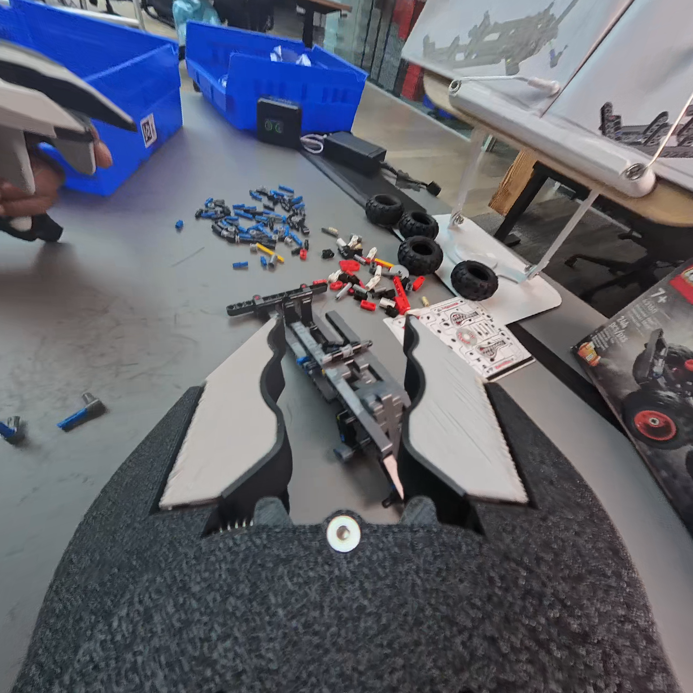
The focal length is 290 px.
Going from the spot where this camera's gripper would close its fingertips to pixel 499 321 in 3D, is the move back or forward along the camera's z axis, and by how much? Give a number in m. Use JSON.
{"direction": "forward", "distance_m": 0.187}

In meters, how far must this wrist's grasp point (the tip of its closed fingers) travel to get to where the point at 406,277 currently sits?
0.22

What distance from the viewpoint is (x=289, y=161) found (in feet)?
1.64

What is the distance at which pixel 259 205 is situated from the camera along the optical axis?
1.290ft

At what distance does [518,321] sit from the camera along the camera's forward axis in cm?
35.1

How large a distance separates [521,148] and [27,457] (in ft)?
1.53

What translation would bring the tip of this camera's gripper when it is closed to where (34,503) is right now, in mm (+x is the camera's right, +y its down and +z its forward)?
(-171, 100, 7)

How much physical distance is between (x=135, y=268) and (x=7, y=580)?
23.7 cm

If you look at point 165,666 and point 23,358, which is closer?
point 165,666

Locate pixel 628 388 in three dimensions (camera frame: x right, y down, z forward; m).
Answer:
(0.264, 0.039, 0.272)

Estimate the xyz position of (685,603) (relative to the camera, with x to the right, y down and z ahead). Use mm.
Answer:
(227, 172, 195)

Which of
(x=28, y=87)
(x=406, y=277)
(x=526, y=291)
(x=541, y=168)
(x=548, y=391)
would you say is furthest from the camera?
(x=541, y=168)

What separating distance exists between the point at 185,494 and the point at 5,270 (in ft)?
1.08

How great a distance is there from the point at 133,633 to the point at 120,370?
0.732ft

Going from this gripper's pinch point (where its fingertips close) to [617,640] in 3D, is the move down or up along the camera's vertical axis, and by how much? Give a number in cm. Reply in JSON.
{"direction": "down", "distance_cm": 5.8}

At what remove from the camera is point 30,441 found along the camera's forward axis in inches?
6.94

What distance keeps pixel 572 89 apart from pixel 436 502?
36.2 centimetres

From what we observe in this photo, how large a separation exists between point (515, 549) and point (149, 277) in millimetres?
329

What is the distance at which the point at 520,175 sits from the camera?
6.926 feet

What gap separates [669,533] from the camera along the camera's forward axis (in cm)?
22.3

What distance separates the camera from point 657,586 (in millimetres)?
197

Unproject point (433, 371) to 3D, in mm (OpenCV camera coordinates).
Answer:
(29, 8, 97)

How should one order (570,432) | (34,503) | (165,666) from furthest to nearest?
1. (570,432)
2. (34,503)
3. (165,666)

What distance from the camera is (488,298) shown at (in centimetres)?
36.2

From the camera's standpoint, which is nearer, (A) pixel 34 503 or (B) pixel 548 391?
(A) pixel 34 503

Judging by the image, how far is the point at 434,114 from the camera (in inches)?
159.08

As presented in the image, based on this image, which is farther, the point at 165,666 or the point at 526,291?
the point at 526,291
